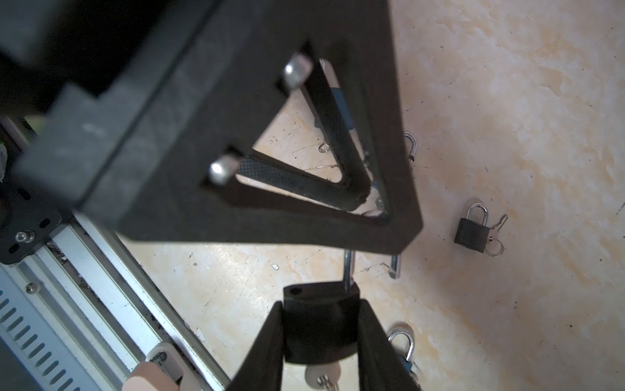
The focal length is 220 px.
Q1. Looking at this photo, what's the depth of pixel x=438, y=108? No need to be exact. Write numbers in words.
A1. twenty-six centimetres

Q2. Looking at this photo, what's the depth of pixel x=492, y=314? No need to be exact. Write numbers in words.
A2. twenty-five centimetres

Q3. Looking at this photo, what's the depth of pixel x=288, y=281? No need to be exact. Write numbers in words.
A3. twenty-four centimetres

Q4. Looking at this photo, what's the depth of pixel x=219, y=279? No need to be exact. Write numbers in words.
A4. twenty-four centimetres

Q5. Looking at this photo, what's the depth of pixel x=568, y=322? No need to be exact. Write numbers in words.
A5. twenty-six centimetres

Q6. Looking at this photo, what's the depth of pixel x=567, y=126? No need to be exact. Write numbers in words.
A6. twenty-seven centimetres

